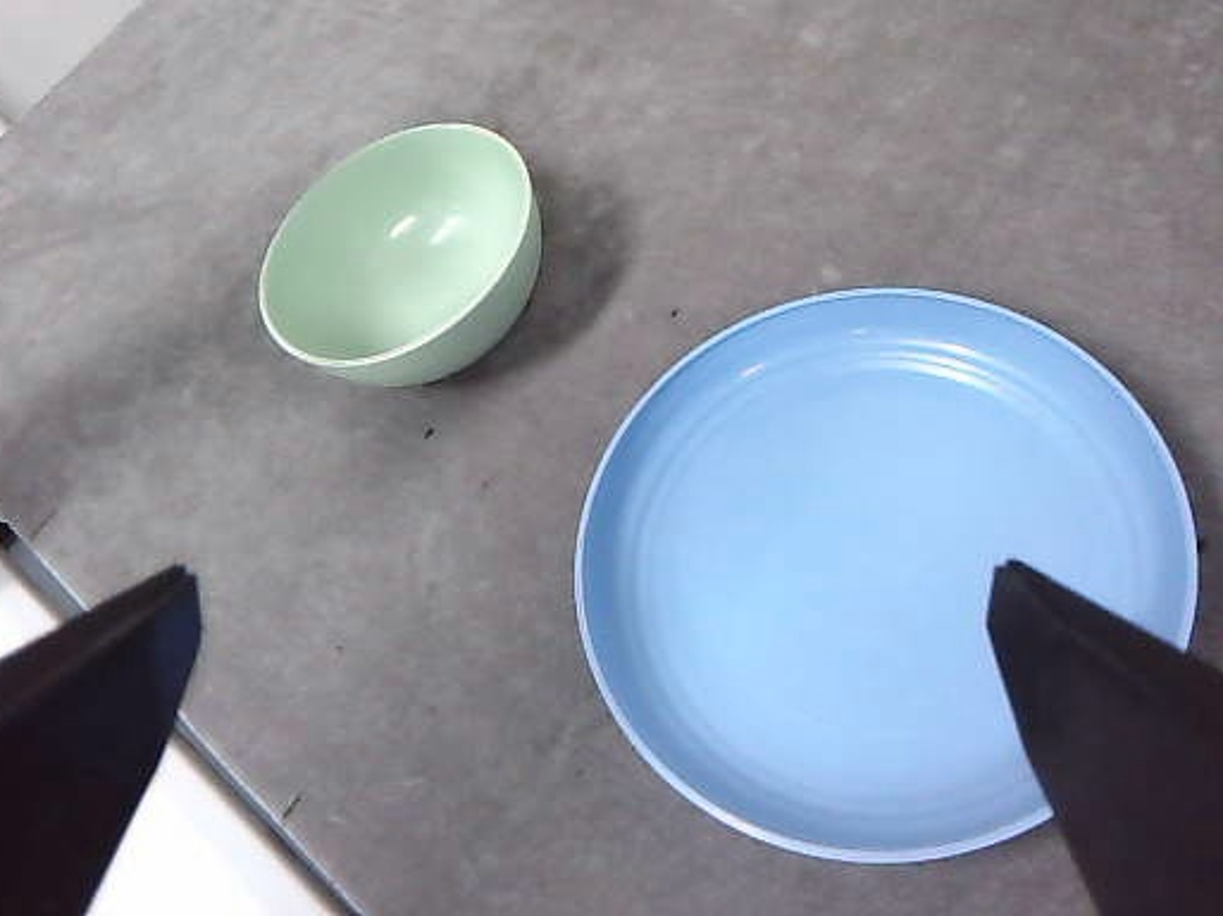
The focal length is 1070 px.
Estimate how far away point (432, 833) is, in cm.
37.7
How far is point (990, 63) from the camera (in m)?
0.481
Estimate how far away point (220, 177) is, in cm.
64.0
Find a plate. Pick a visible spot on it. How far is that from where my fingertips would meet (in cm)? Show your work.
Where the fingertips would meet: at (602, 598), depth: about 12.3 cm
Plate: at (883, 568), depth: about 37.0 cm
Forward = object depth - fingertip depth = 37.0 - 12.3 = 24.7 cm
Right of the fingertips: about 9.9 cm
Down from the fingertips: about 4.9 cm
Distance = sqrt(forward^2 + right^2 + down^2) = sqrt(24.7^2 + 9.9^2 + 4.9^2) = 27.1 cm
